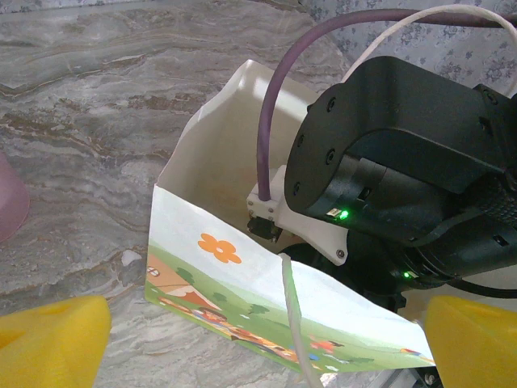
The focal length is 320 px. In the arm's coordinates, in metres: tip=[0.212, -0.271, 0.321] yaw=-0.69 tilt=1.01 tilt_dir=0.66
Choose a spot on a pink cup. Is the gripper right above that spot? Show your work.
Pink cup: pixel (13, 191)
Spot straight below the gripper: (176, 361)
Error right in the picture ≈ -0.190 m
Error up in the picture ≈ 0.148 m
Picture right, in the arm's axes = (cos(yaw), sin(yaw)) = (cos(-0.69), sin(-0.69)) = (0.771, -0.637)
Picture up, in the arm's axes = (-sin(yaw), cos(yaw)) = (0.637, 0.771)
Move = error right · picture right + error up · picture up = -0.190 · (0.771, -0.637) + 0.148 · (0.637, 0.771) = (-0.052, 0.235) m
Goal = tip + move = (0.212, -0.271) + (-0.052, 0.235) = (0.160, -0.036) m
Distance to move = √((-0.052)² + 0.235²) = 0.241 m
Lined up (within 0.02 m)? 0.241 ≥ 0.02, so no
